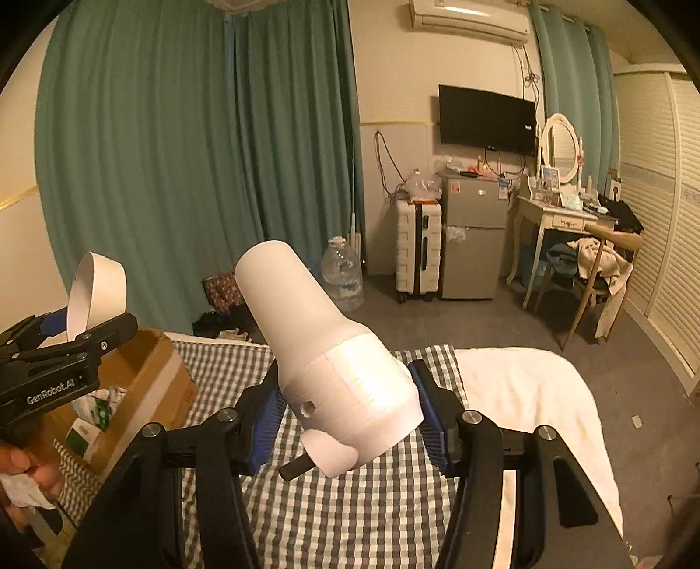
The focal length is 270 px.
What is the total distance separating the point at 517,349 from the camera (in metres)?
0.438

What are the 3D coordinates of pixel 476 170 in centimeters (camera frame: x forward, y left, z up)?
(137.4, -76.0, 73.7)

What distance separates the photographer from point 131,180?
812mm

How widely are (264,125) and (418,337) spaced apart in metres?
1.755

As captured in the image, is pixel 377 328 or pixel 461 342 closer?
pixel 461 342

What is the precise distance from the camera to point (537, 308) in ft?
4.522

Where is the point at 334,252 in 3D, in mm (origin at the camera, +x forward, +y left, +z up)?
(1470, 82, 227)

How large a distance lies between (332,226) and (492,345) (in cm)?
133.2

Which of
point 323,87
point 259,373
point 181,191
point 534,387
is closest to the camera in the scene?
point 534,387

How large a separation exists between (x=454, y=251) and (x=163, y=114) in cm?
177.7

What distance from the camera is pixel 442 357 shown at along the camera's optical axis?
43.0 centimetres

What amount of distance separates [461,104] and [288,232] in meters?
1.538

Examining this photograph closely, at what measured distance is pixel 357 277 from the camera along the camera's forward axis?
1.536 metres

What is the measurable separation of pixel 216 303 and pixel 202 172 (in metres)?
0.830

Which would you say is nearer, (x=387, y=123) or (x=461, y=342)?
(x=461, y=342)

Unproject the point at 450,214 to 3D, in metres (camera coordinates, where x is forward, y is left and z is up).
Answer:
(1.349, -0.549, 0.431)

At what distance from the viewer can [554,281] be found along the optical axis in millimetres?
1319

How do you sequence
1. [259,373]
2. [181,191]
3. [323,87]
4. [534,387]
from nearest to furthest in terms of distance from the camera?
[534,387] → [259,373] → [181,191] → [323,87]

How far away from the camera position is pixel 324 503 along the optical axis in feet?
0.844

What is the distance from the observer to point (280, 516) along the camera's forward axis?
238 mm

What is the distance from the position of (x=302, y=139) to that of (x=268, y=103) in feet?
1.300

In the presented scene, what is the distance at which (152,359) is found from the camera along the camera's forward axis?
30.6 cm

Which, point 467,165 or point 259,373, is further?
point 467,165
